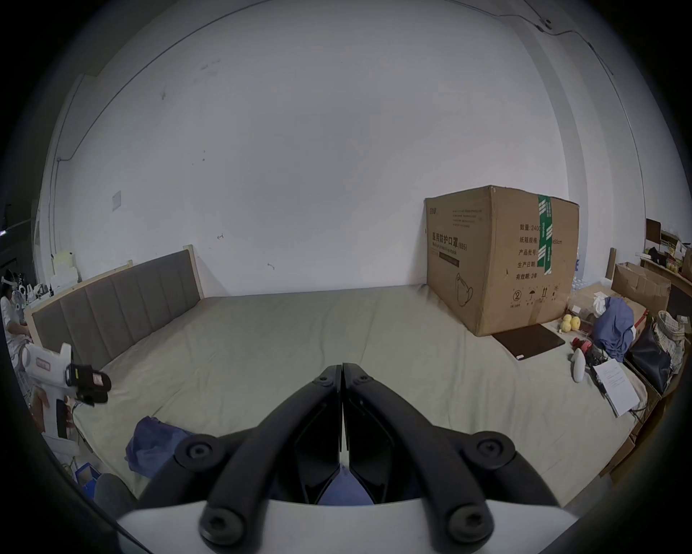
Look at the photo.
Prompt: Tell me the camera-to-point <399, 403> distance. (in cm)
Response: about 6.8 cm

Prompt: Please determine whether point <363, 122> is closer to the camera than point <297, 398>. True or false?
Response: false

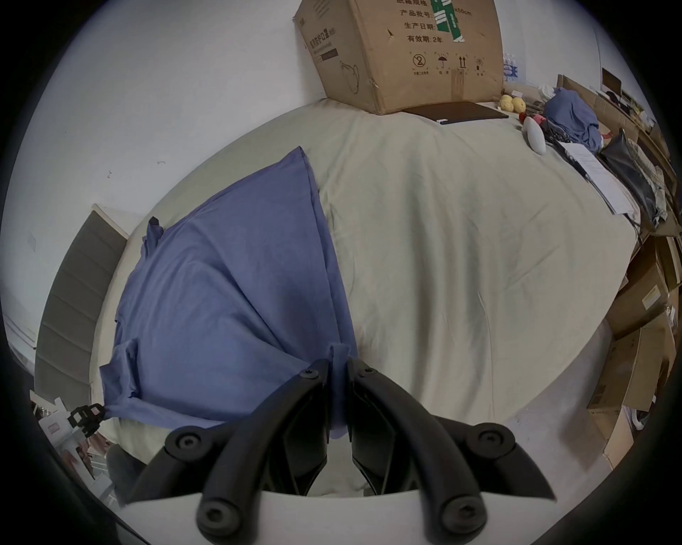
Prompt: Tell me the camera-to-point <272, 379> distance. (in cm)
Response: about 16.7 cm

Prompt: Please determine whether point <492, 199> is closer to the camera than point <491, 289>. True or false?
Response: false

